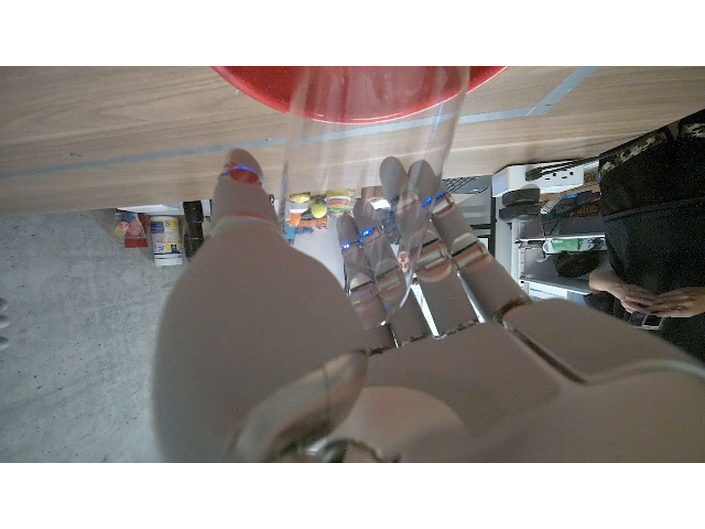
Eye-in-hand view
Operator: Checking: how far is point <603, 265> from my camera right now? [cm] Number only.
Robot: 169
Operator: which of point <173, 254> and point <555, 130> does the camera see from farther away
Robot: point <173, 254>
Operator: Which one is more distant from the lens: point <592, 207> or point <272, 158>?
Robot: point <592, 207>
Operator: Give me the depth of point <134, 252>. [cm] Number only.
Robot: 107
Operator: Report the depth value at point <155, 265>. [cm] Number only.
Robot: 114
